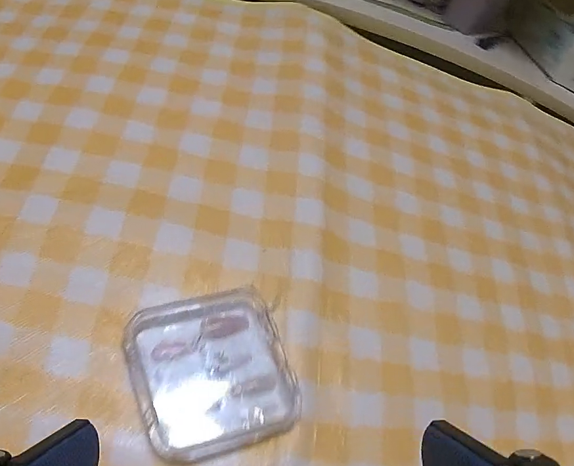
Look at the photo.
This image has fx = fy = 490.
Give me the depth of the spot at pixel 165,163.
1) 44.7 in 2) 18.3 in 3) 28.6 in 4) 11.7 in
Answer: 4) 11.7 in
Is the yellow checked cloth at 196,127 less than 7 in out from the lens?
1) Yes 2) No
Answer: 2) No
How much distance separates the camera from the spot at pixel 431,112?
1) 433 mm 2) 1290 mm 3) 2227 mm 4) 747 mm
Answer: 1) 433 mm
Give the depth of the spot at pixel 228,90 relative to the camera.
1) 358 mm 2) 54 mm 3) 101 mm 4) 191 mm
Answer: 1) 358 mm
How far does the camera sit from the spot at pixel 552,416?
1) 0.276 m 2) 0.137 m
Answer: 1) 0.276 m
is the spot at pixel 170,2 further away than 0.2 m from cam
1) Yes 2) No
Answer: 1) Yes
